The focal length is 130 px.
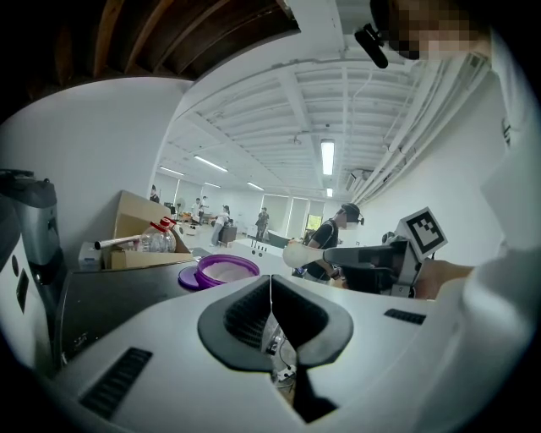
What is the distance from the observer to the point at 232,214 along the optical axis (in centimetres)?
479.8

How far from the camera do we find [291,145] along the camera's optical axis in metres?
2.397

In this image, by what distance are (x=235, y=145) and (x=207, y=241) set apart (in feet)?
11.155

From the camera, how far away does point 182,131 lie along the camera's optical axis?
2.187m

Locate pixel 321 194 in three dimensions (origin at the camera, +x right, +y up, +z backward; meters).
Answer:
(1.813, 0.653, -4.182)

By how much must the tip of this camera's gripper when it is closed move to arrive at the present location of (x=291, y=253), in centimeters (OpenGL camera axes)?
(3.4, -2.3, -12.5)

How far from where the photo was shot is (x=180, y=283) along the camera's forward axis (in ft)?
1.263

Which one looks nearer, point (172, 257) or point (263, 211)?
point (172, 257)

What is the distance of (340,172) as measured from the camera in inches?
104.25

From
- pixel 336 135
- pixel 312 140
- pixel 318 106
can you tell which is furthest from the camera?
pixel 312 140

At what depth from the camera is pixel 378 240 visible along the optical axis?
2.260 metres

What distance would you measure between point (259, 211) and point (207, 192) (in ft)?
7.451

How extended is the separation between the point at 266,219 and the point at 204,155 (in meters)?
2.945

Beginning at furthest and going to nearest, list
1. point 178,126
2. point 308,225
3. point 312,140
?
point 308,225
point 178,126
point 312,140

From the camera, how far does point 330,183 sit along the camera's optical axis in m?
3.764

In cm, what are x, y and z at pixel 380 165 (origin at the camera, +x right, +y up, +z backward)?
(179.7, 76.7, -159.5)

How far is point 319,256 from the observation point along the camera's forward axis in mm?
211

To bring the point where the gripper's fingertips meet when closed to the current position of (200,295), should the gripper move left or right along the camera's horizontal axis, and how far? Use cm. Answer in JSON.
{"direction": "left", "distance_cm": 5.2}

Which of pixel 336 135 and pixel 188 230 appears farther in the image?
pixel 188 230

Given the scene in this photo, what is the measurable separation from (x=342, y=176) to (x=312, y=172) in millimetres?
854

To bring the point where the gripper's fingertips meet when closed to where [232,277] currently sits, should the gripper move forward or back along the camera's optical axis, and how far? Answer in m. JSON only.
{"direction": "forward", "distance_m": 0.230}

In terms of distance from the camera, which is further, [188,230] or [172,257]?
[188,230]

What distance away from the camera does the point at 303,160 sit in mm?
2872

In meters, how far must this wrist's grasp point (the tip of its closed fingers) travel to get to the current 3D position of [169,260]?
0.831

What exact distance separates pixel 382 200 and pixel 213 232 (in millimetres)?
4964

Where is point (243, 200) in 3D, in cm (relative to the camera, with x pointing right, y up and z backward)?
(-93.5, 48.9, -471.5)

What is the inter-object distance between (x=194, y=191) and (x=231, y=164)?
6.970 ft
